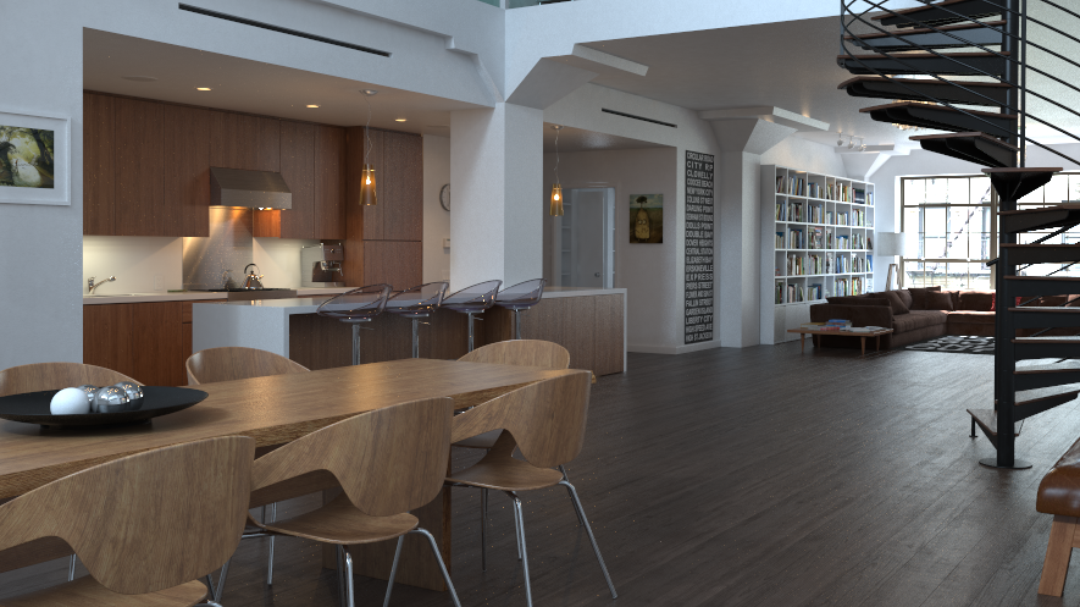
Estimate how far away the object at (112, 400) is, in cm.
301.7
